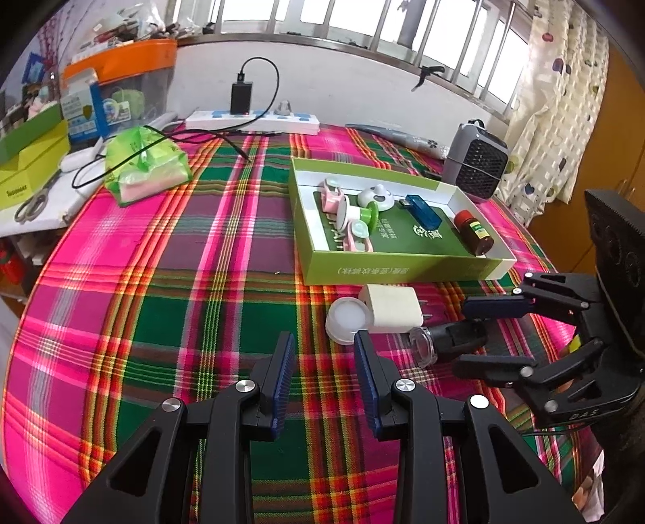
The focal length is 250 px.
What's the depth of the grey heater at (476, 161) in this frame? (in m)
0.316 m
Based on this photo, what's the distance between point (429, 372) and the white charger plug at (393, 308)? (in m)
0.054 m
Estimate the camera's range to the green box at (403, 271). (in m)
0.188 m
